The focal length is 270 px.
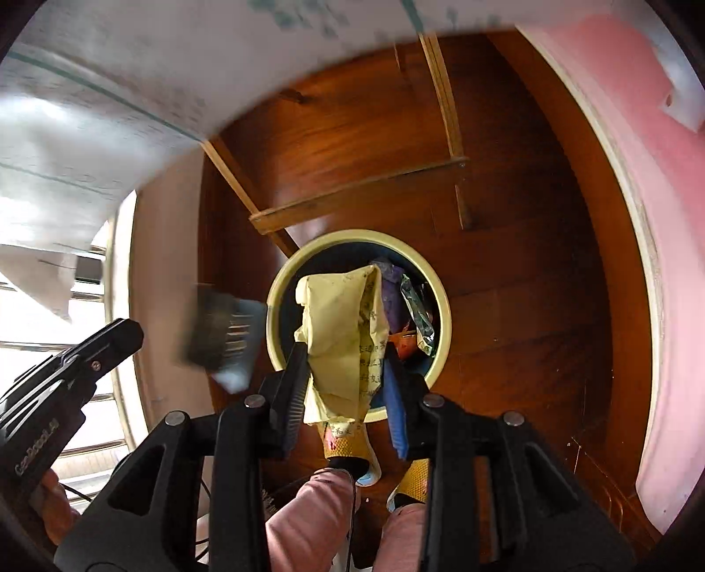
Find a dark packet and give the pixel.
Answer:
[223, 337]

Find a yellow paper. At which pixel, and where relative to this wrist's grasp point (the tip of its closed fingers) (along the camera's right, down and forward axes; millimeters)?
(339,326), offset (-3, -15, -13)

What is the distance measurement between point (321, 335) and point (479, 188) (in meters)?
0.544

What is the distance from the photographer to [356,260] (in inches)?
16.11

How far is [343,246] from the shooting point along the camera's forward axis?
35.0 cm

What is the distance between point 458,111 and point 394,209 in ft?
1.039

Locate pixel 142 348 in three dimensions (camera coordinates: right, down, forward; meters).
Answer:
(-0.435, 0.158, 0.450)

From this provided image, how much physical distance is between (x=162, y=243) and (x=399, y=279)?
568 mm

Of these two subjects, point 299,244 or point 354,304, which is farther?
point 299,244

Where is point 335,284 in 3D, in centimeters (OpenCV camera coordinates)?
(-0.4, 0.4, 11.8)

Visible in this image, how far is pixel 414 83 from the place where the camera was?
600mm

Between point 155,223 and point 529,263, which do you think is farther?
point 155,223

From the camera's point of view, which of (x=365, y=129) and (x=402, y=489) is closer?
(x=402, y=489)

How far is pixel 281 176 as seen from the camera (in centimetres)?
70.9

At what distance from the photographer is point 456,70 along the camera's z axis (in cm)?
55.4

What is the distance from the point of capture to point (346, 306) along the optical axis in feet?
0.382

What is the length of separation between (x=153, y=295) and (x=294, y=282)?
1.314 ft

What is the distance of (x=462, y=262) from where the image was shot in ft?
1.697

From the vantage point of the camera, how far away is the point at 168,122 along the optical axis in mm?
78
